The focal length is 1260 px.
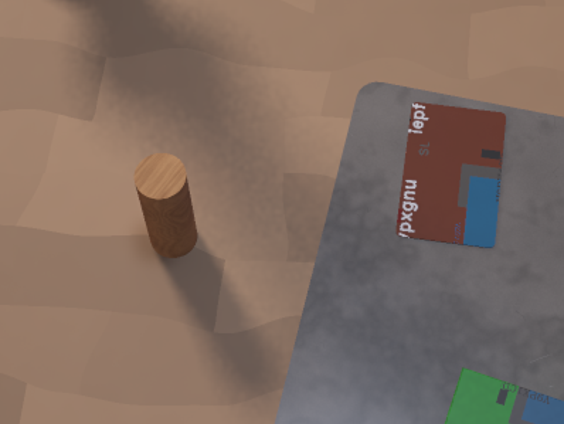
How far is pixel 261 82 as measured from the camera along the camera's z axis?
2.394ft

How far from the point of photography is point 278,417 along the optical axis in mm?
639

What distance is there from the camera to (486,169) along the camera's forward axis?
700 millimetres

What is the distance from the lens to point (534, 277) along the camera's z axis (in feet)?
2.20

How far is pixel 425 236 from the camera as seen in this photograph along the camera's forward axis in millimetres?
682

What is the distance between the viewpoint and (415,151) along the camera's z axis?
0.71 metres
